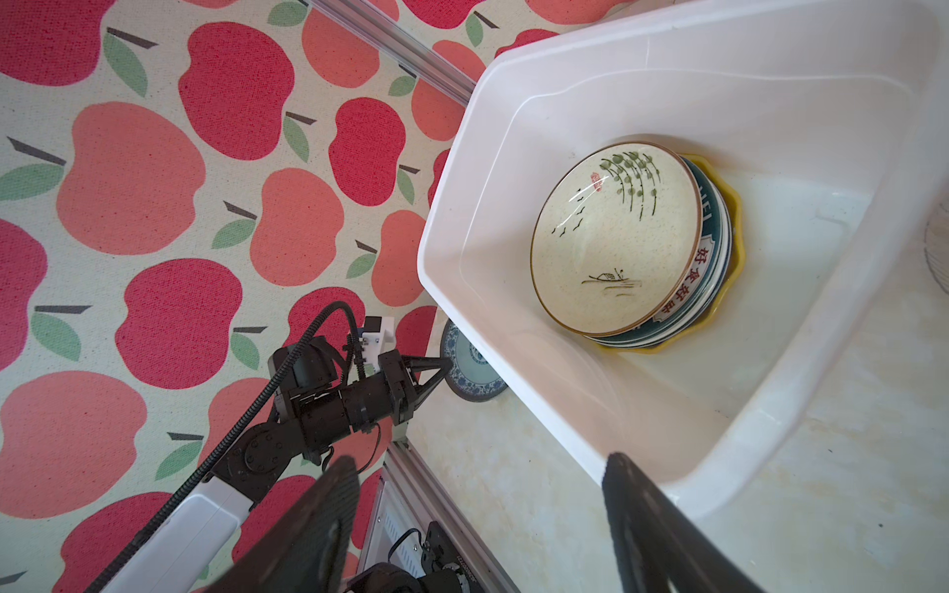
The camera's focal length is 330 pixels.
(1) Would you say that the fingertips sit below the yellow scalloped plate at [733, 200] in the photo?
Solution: yes
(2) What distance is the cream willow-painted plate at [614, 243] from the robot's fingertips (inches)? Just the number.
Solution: 11.5
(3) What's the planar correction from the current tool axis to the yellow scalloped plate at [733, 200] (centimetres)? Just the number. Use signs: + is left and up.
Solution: -21.4, 2.0
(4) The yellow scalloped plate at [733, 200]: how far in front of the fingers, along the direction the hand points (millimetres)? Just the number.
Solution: 211
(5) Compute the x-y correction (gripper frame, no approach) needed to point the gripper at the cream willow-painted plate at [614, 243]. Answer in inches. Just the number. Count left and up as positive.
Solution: -5.6, -1.2
